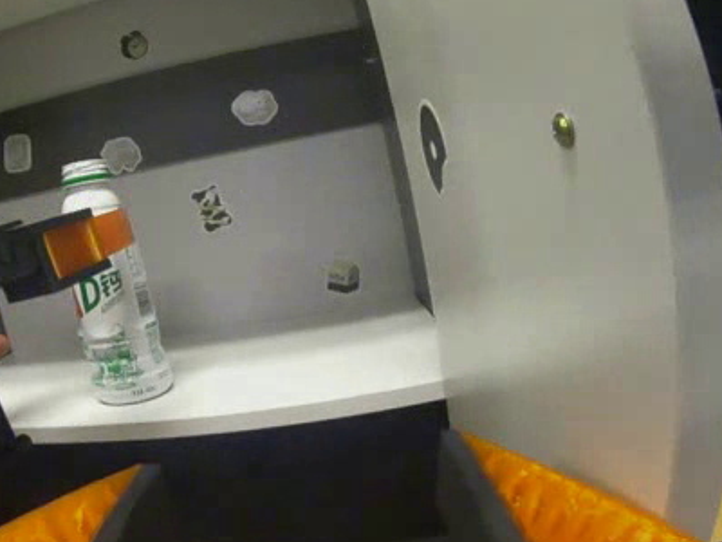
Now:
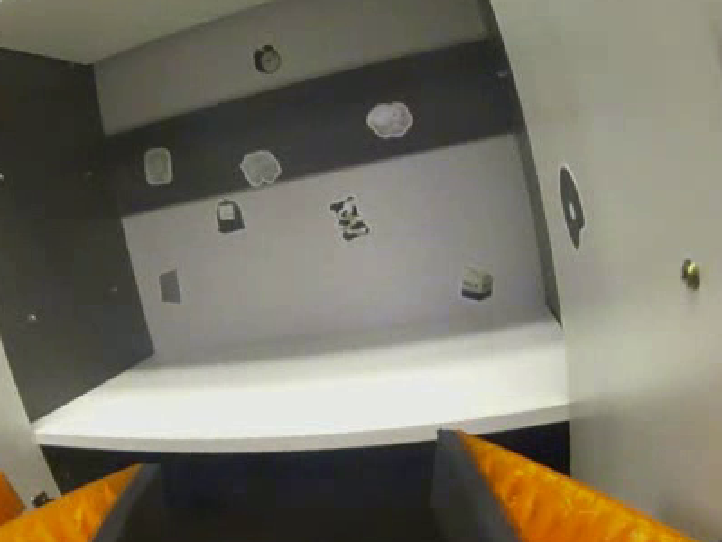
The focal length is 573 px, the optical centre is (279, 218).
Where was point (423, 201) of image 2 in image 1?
[287, 191]
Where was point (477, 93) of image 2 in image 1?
[345, 80]
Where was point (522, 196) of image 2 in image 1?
[389, 184]
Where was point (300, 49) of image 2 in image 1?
[168, 36]
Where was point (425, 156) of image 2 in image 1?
[290, 145]
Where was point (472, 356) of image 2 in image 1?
[339, 345]
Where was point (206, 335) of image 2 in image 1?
[63, 329]
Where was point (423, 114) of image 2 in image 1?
[289, 102]
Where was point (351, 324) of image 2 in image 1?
[212, 319]
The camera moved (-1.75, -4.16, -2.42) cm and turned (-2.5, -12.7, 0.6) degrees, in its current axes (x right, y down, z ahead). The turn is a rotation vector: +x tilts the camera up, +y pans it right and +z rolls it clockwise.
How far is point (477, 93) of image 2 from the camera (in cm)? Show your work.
In image 1: (345, 80)
Lens distortion: too large to triangulate
Depth by eye ≈ 62.1 cm
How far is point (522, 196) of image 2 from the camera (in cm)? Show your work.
In image 1: (389, 184)
Lens distortion: too large to triangulate
Depth by eye ≈ 61.8 cm
